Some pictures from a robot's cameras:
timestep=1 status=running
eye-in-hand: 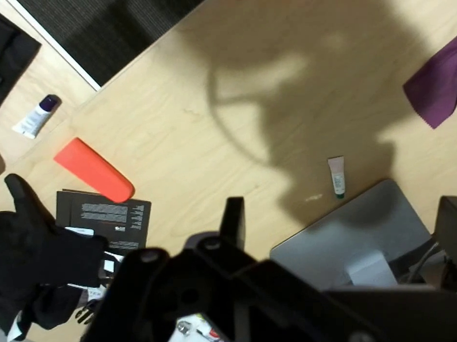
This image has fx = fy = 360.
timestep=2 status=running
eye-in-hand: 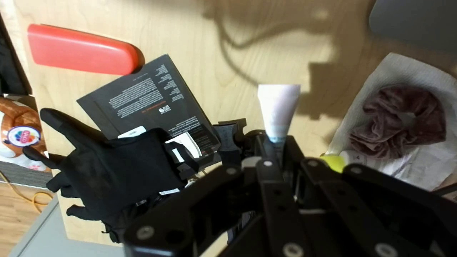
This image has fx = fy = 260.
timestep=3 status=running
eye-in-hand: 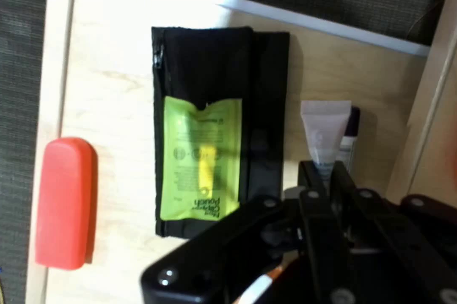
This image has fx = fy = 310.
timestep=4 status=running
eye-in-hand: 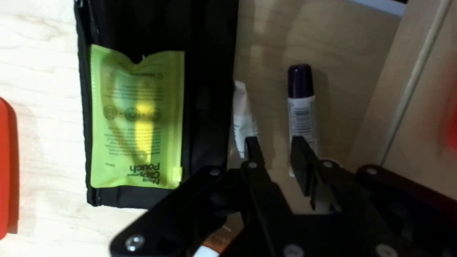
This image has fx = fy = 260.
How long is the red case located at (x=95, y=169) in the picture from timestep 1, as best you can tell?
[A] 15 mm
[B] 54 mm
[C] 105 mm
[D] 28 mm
C
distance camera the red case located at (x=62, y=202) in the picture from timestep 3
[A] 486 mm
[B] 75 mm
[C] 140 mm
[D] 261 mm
D
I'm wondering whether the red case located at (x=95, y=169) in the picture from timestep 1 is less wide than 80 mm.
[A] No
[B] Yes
B
